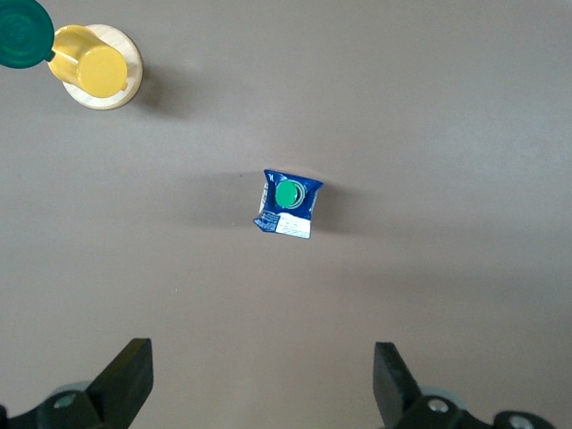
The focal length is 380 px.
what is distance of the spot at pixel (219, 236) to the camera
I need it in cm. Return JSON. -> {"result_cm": 64.0}
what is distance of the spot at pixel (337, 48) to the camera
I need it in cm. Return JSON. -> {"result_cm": 60.0}
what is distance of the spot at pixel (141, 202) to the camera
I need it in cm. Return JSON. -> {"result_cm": 63.7}
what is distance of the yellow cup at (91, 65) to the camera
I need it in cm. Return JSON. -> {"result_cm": 46.1}
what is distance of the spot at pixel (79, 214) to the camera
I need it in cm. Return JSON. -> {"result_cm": 64.1}
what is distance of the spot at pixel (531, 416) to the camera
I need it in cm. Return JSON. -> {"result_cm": 9.9}
